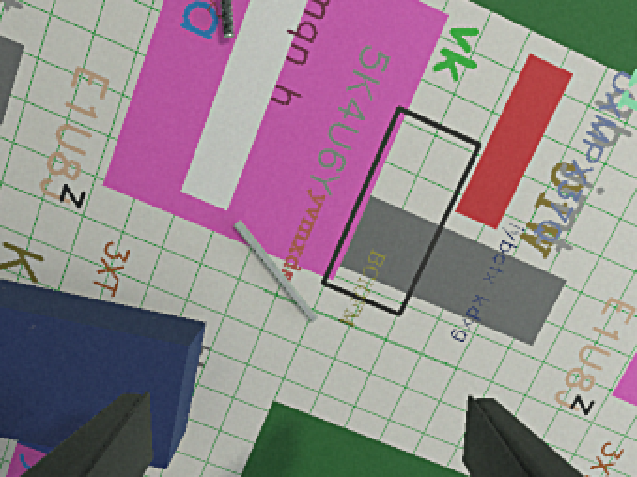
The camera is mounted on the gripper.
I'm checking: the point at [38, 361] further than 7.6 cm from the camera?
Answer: yep
